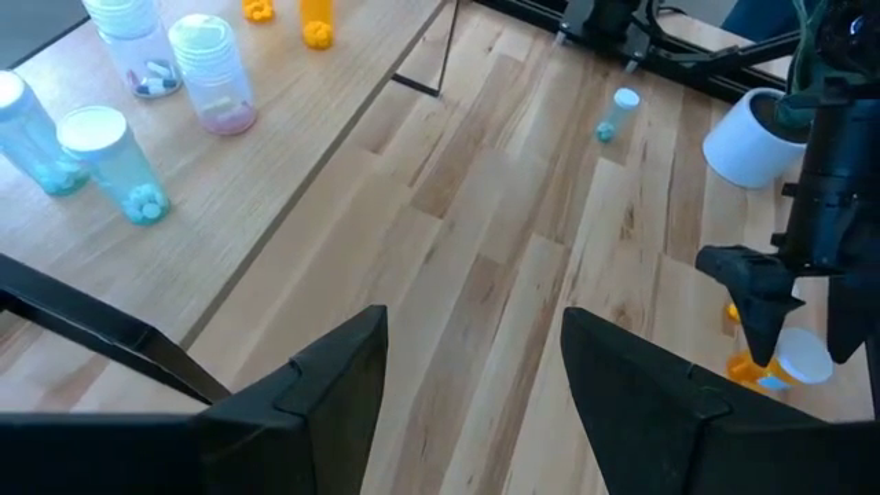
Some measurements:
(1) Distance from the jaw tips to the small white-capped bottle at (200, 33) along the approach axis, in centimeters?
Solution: 16.1cm or so.
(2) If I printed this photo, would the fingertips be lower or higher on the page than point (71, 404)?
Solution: The fingertips are higher in the photo.
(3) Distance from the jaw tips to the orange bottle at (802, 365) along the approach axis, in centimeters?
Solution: 20.6cm or so.
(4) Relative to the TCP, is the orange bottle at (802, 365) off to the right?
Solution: Yes
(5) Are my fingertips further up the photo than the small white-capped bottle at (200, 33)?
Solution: No.
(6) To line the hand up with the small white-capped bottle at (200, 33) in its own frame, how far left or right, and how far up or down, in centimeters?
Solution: Go 13.9cm left and 8.4cm up.
